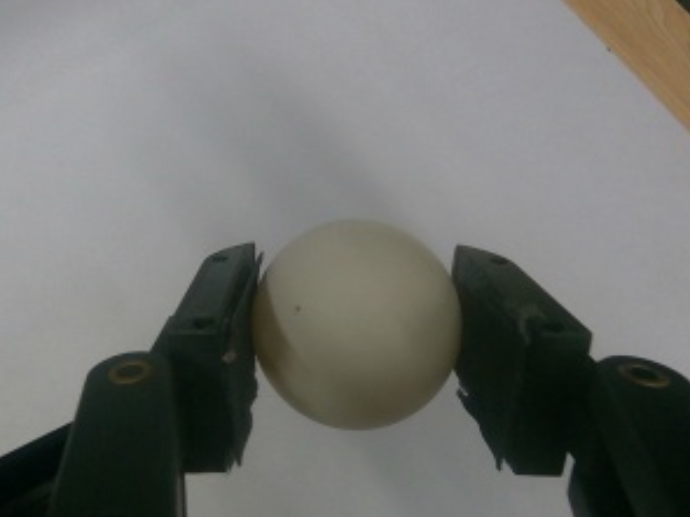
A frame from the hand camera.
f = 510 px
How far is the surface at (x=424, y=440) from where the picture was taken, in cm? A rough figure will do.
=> 24 centimetres
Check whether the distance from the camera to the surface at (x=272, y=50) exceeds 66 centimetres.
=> nope
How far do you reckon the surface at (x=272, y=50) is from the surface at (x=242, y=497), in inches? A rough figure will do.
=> 9 inches
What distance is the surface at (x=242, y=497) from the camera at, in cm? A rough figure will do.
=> 21 centimetres
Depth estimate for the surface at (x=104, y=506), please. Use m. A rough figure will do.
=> 0.05 metres
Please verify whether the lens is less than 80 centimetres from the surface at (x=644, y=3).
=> yep
